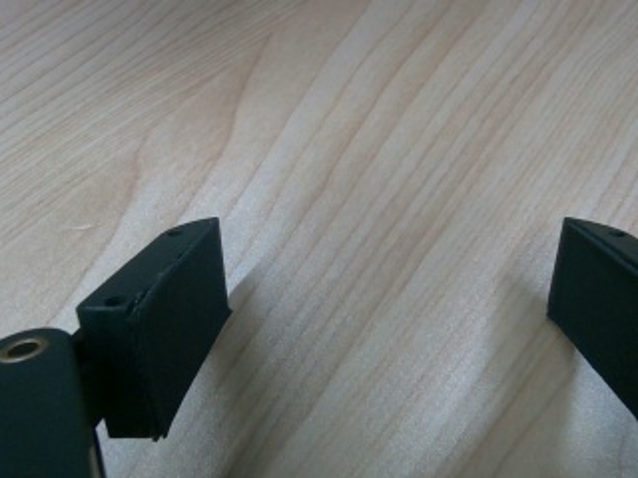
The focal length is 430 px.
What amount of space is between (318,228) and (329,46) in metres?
0.067

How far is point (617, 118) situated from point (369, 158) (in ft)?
0.249

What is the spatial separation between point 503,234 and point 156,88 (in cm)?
11.2

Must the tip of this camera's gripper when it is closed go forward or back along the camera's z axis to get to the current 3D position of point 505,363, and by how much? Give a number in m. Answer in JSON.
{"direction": "back", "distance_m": 0.018}

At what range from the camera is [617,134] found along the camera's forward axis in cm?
11.9

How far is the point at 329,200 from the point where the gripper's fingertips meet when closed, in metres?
0.024

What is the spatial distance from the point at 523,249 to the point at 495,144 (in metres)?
0.034

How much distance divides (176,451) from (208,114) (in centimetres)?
9.1

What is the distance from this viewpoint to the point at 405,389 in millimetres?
94

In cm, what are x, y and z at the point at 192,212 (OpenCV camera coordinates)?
(-3.3, -0.7, 11.8)

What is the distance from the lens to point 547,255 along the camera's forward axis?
10.5cm

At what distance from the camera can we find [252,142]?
0.127 metres

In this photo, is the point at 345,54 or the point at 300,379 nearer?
the point at 300,379

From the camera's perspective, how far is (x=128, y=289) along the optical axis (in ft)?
0.211

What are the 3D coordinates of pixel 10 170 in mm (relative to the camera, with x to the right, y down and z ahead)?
(-86, -19, 128)

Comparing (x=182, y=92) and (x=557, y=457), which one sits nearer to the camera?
(x=557, y=457)

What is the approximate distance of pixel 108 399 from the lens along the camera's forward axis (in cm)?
6.5

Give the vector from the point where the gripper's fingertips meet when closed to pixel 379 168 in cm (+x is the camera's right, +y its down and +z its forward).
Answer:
(-0.2, -2.7, 0.7)

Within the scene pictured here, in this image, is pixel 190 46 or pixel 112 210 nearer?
pixel 112 210

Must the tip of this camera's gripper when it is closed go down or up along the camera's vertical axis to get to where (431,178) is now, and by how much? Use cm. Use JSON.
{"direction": "up", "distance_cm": 2.4}

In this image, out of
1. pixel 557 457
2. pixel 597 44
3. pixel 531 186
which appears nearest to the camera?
pixel 557 457

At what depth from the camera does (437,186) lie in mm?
116

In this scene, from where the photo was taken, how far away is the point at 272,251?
0.363 ft

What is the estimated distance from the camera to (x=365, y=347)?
0.098 metres

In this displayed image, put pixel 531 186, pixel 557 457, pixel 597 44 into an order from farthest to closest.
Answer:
pixel 597 44 > pixel 531 186 > pixel 557 457

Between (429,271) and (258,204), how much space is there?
1.90 inches

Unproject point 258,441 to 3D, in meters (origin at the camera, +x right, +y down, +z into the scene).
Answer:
(-0.013, 0.042, 0.092)
